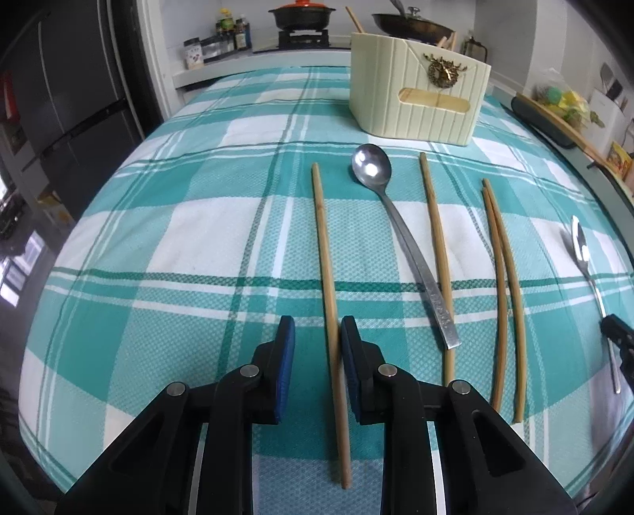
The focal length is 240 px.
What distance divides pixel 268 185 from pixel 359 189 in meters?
0.075

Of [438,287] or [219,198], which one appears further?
[219,198]

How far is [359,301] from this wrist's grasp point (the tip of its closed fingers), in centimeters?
2.8

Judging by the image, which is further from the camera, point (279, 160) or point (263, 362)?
point (279, 160)

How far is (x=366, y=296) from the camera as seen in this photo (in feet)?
0.439

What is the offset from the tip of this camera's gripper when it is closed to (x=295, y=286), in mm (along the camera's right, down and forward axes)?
(-11, -21, 9)

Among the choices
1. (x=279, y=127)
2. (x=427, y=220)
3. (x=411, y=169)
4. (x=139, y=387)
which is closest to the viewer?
(x=139, y=387)

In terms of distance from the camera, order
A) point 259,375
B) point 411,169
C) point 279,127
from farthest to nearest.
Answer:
point 279,127 > point 411,169 > point 259,375

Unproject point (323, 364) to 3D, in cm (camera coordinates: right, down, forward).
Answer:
(0.4, 5.0, 11.3)

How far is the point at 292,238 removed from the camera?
15.9 cm

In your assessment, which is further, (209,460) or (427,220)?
(427,220)

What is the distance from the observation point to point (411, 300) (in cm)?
13.1

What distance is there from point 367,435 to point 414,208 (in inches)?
6.20

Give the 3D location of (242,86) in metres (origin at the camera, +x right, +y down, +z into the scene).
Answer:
(-0.164, -0.398, 0.430)

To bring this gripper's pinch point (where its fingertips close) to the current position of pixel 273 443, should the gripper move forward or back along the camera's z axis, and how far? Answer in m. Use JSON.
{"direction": "back", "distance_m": 0.042}

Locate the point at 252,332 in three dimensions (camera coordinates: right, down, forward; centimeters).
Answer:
(-3.3, 3.7, 12.2)

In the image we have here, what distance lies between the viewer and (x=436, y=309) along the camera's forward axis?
122 millimetres

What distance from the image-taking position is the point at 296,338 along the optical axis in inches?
4.73

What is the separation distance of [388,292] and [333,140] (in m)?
0.183

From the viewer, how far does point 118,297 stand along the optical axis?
0.437 ft

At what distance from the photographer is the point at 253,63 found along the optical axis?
49.7cm

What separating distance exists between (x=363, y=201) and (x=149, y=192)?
0.209m

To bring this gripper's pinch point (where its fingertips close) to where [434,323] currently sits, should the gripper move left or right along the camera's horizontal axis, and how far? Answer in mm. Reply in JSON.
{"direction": "right", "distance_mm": 67}

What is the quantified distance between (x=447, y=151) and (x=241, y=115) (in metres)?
0.287

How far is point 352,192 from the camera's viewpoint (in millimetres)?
187

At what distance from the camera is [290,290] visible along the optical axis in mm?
137

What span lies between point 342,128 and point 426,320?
0.237m
